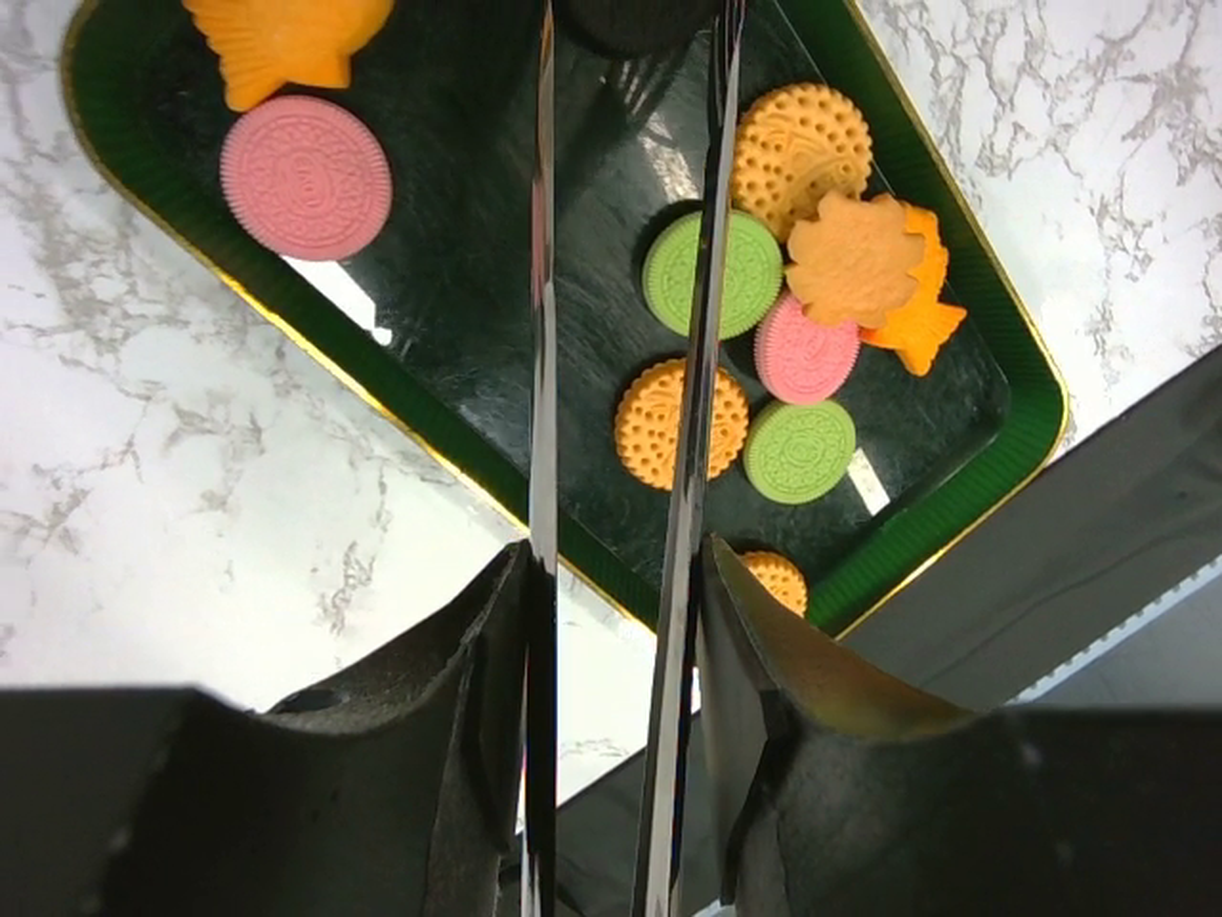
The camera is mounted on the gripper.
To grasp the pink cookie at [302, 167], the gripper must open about 45mm.
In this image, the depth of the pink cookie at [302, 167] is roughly 207mm.
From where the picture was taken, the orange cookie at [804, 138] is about 230mm away.
